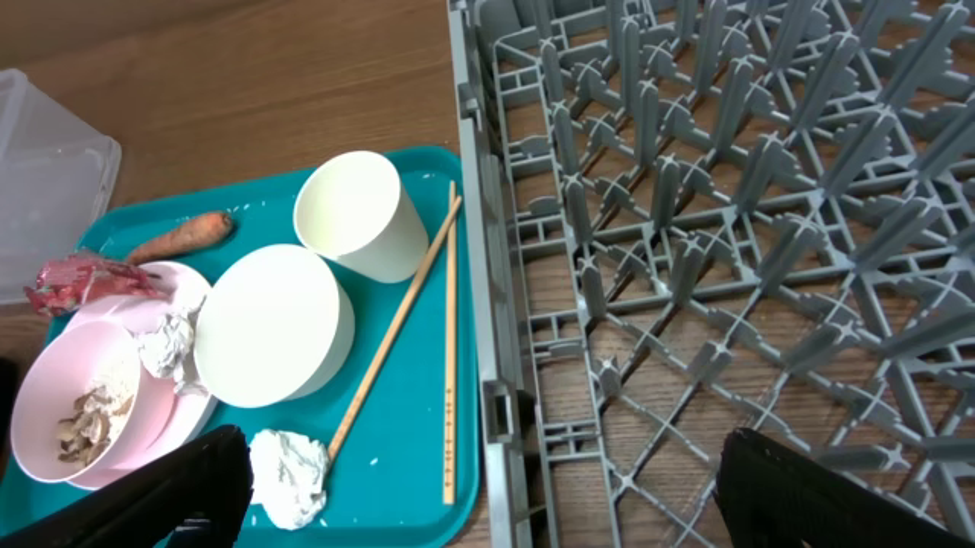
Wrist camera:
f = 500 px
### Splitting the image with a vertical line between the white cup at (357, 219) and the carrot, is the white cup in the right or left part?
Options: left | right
right

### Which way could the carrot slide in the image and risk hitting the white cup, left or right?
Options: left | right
right

